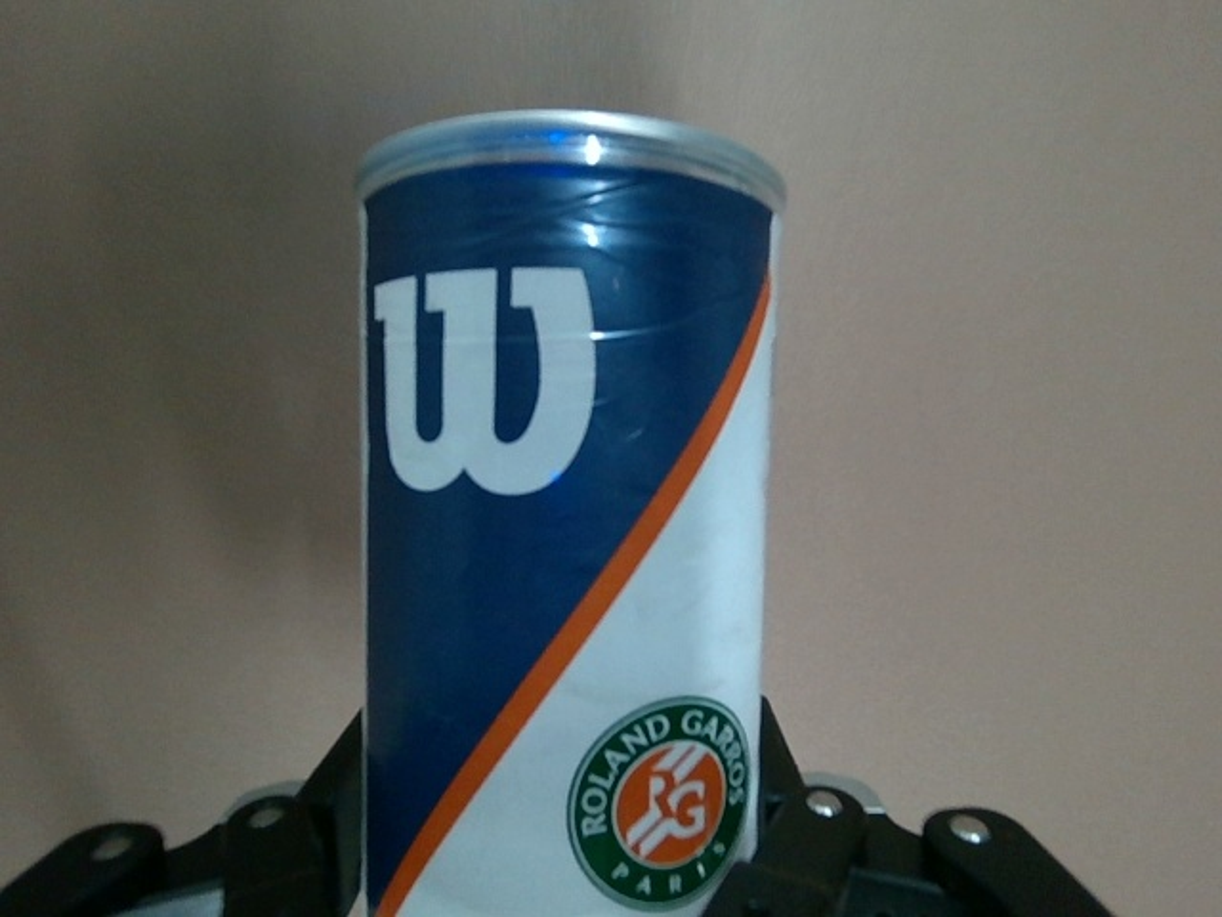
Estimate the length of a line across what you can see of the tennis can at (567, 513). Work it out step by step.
Physical size ≈ 6.0 cm
Edges: (367, 513), (764, 513)
Apparent size = 764 − 367 = 397 px
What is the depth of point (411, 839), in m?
0.104
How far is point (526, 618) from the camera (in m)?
0.099
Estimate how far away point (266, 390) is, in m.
0.193
